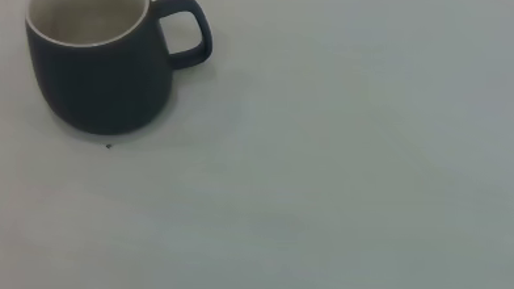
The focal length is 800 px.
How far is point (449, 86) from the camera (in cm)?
63.2
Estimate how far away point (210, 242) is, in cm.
54.6
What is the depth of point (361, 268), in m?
0.542
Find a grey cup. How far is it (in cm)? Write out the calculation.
Location: (98, 79)
Edge pixels: (29, 51), (211, 51)
Apparent size = 211 - 29 = 182 px
True size ≈ 13.2 cm
Distance = focal length × true size / apparent size = 800 × 13.2 / 182 = 58.0 cm
